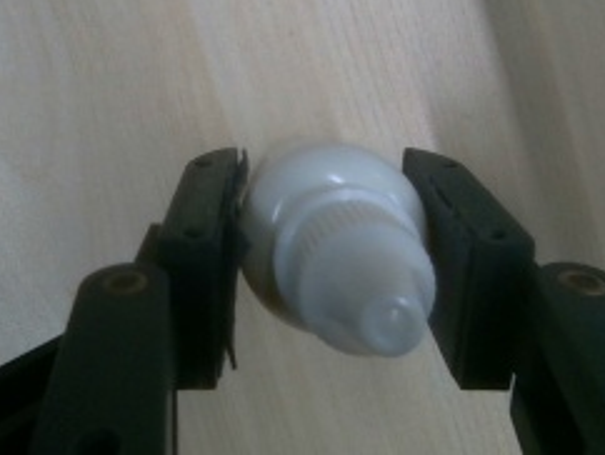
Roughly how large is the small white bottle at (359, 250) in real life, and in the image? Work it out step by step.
Real span ≈ 2.7 cm
Endpoints: (248, 250), (423, 250)
Apparent span = 423 - 248 = 175 px
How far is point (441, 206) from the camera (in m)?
0.085
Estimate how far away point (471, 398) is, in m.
0.140
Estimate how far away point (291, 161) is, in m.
0.091
